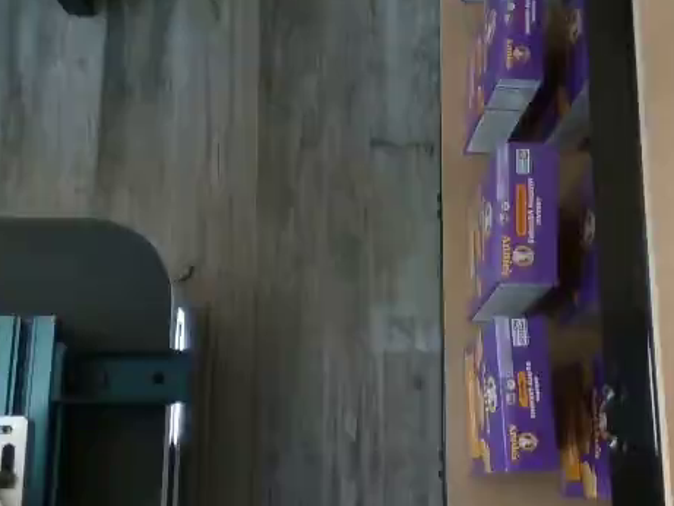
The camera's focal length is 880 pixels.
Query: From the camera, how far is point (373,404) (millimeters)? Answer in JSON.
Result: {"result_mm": 1030}
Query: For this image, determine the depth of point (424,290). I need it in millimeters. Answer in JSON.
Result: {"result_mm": 1057}
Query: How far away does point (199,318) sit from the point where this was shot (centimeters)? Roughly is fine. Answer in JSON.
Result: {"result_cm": 106}
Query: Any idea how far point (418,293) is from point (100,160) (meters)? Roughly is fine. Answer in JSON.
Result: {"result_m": 0.43}
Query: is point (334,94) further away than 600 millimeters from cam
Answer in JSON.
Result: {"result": true}
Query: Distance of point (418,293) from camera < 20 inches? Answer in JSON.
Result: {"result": false}
